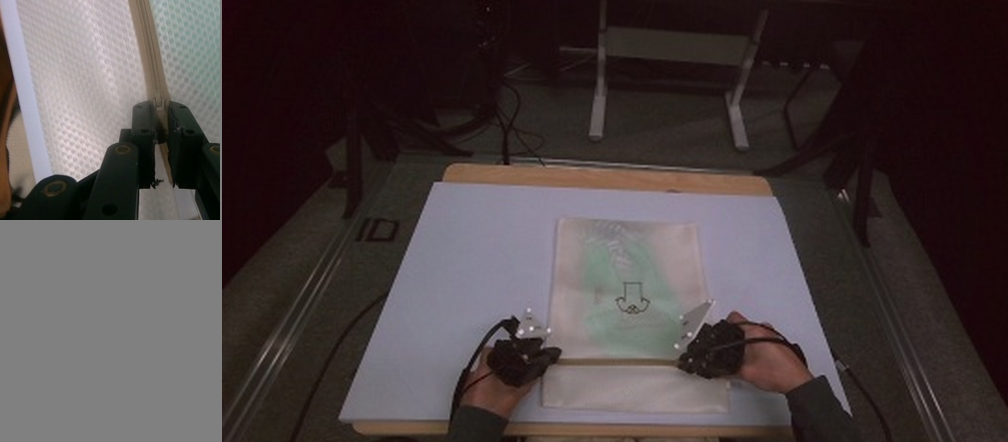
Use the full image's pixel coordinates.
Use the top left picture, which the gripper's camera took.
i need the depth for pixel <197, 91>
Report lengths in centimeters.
12.7 cm

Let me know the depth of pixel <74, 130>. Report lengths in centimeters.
14.0 cm

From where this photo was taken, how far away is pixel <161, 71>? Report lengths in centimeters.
11.6 cm

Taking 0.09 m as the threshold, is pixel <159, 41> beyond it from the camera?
yes

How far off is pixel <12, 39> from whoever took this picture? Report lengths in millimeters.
150 mm

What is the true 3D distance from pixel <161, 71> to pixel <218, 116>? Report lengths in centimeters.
5.0 cm

